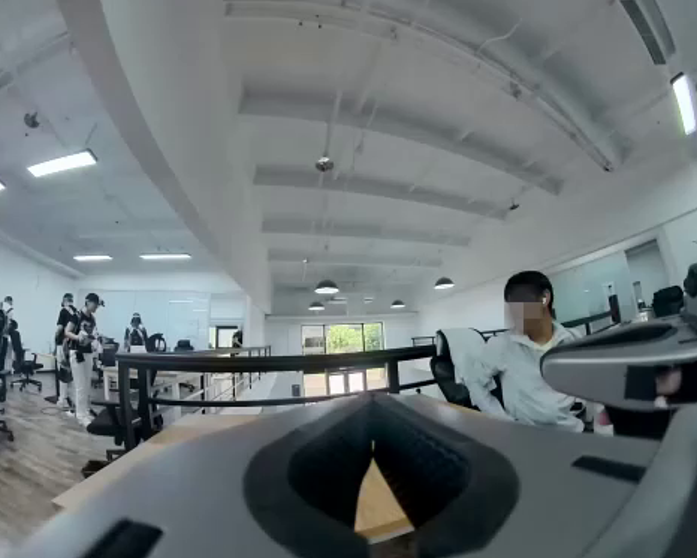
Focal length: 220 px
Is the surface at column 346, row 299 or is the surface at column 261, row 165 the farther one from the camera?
surface at column 346, row 299

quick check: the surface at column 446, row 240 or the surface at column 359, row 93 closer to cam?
surface at column 359, row 93

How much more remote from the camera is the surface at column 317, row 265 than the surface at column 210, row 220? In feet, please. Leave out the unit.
13.3

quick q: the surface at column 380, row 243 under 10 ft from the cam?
No

